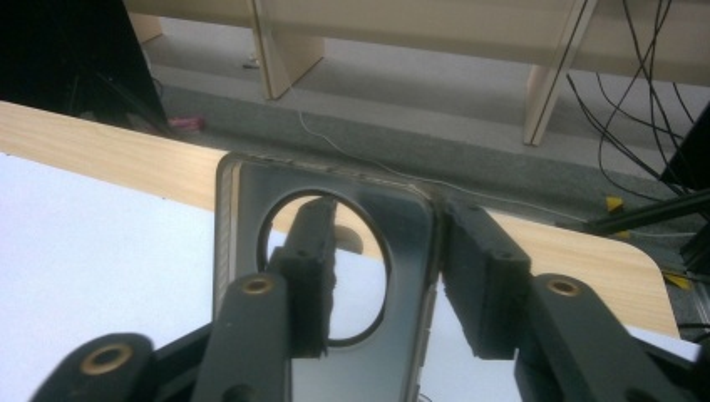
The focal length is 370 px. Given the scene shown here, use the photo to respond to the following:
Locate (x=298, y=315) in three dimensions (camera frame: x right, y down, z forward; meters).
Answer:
(-0.012, 0.024, 0.076)

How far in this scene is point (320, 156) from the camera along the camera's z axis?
1456 mm

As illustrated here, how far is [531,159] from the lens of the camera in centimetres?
142.5

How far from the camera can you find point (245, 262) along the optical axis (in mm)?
116

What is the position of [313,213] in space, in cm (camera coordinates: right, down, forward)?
(-1.1, 0.3, 9.7)

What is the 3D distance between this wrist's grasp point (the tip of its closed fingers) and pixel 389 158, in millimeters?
1352

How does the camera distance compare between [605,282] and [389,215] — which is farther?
[605,282]

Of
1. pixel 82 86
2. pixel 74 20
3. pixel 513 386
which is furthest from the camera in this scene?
pixel 82 86

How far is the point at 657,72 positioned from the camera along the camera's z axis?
3.746ft

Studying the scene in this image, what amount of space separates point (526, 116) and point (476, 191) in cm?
50.5

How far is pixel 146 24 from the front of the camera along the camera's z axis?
2299mm

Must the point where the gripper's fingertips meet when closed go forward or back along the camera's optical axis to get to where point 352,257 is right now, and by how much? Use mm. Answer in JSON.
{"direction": "forward", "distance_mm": 155}

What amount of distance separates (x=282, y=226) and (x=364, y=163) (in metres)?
1.153

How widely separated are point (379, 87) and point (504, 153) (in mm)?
733

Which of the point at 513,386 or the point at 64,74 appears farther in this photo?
the point at 64,74

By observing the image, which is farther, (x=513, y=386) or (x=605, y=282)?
(x=605, y=282)

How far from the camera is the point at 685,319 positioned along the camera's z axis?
92.9cm

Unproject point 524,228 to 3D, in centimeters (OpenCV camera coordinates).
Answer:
(14.2, 2.2, 30.3)

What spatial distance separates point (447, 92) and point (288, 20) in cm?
82.8

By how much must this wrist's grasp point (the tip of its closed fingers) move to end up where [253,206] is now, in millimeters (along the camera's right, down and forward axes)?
(-40, -5, 0)

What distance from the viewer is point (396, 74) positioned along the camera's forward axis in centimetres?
196.0

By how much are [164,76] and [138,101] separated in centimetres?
74.6

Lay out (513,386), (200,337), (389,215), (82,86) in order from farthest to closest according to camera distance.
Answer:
(82,86) > (513,386) > (389,215) > (200,337)

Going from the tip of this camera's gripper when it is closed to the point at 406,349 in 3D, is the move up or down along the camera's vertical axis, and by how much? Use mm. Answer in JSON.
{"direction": "down", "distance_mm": 38}

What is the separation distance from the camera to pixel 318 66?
6.694 ft

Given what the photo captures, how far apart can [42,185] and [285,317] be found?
39.1 centimetres

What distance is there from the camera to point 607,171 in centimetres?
137.0
